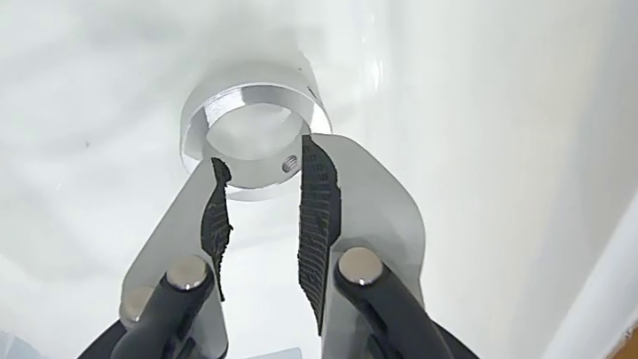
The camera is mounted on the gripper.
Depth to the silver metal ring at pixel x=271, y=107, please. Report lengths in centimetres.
14.4 cm

